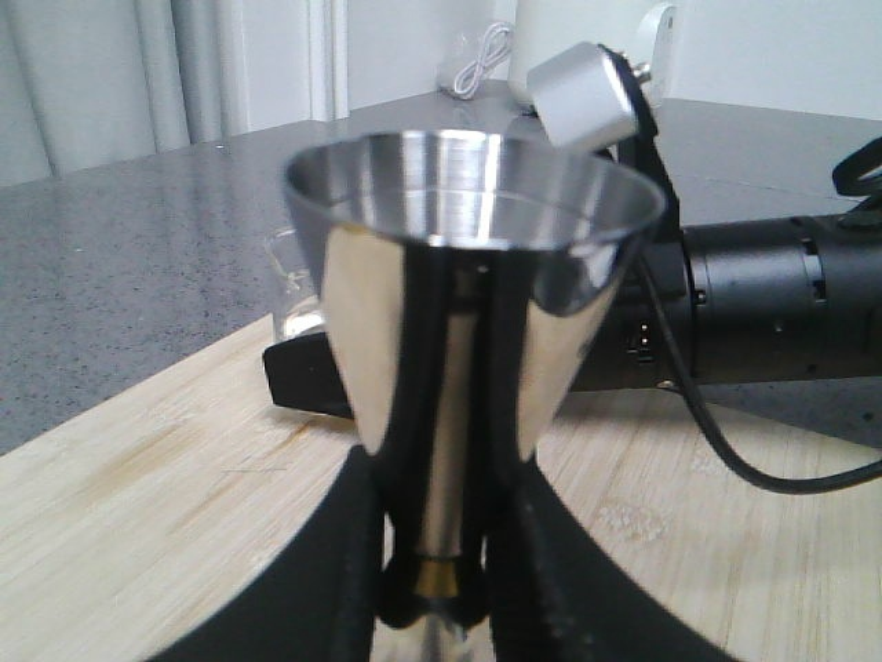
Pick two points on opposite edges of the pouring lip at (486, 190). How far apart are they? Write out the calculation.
Real size ≈ 4.6 cm
Edge pixels: (283, 176), (666, 203)
Apparent size = √((666 - 283)² + (203 - 176)²) = 384 px
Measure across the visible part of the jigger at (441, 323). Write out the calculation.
Real size ≈ 7.1 cm
Edge pixels: (441, 131), (443, 629)
Apparent size = √((443 - 441)² + (629 - 131)²) = 498 px
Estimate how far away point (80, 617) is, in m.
0.171
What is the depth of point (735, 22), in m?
1.075
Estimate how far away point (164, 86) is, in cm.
66.3
